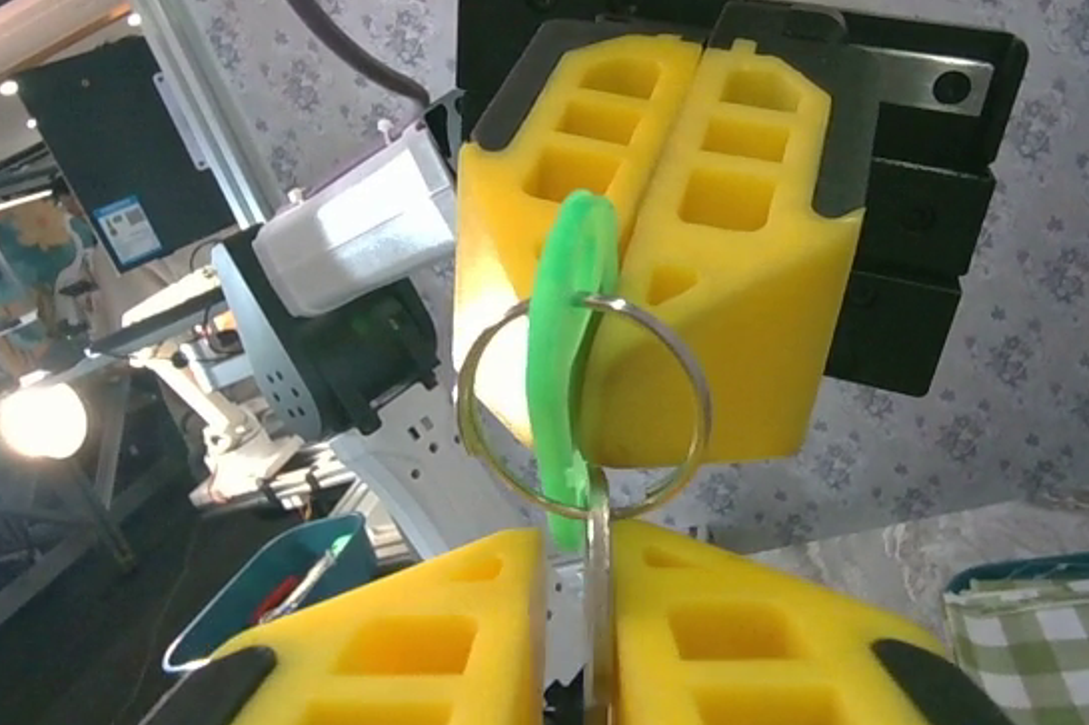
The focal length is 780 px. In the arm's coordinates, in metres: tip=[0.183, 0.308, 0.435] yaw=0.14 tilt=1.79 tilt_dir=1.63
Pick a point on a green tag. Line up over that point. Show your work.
Green tag: at (582, 248)
Spot straight below the gripper: (572, 559)
Gap right in the picture ≈ 0.014 m
Gap up in the picture ≈ -0.016 m (as if seen from straight overhead; perspective puts the point's pixel above the landing spot)
Picture right, in the arm's axes = (cos(yaw), sin(yaw)) = (cos(0.14), sin(0.14)) = (0.990, 0.140)
Picture up, in the arm's axes = (-sin(yaw), cos(yaw)) = (-0.140, 0.990)
Move = gap right × picture right + gap up × picture up = 0.014 × (0.990, 0.140) + (-0.016) × (-0.140, 0.990) = (0.016, -0.014) m
Target = tip + move = (0.183, 0.308) + (0.016, -0.014) = (0.199, 0.294) m
Distance to move = √(0.016² + (-0.014)²) = 0.021 m
Lined up to begin with (within 0.02 m)? 0.021 ≥ 0.02, so no
